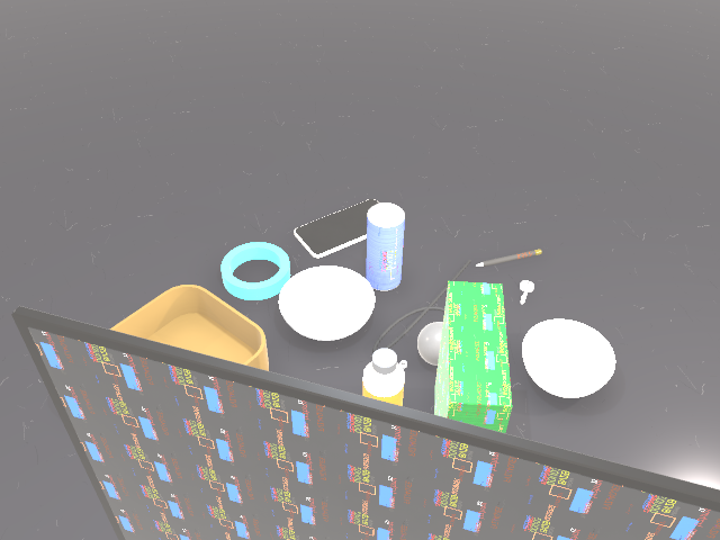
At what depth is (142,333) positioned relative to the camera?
1.032 m

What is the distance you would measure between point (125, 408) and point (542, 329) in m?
0.647

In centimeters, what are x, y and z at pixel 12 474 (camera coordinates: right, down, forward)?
(-41.0, 24.1, 89.8)

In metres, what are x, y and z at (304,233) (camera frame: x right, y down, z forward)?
(-0.089, -0.059, 1.196)

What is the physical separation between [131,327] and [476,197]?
2.004 feet

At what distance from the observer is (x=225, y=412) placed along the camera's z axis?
47.3 centimetres

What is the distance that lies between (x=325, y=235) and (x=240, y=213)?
0.158 meters

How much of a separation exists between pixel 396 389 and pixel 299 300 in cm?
25.0

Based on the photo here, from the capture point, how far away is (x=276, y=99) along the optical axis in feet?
4.914

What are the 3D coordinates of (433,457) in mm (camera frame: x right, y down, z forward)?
(43, 110, 435)

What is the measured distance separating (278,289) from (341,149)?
1.251 ft

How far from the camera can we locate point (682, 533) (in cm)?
40.9

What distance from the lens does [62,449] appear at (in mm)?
921

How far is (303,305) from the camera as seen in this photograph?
1.084 m

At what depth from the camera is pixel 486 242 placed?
119.7cm

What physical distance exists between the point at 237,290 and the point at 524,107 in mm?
740

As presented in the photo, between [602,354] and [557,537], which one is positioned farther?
[602,354]

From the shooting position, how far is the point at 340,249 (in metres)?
1.179

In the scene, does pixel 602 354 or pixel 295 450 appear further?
pixel 602 354

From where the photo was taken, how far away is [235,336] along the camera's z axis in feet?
3.435
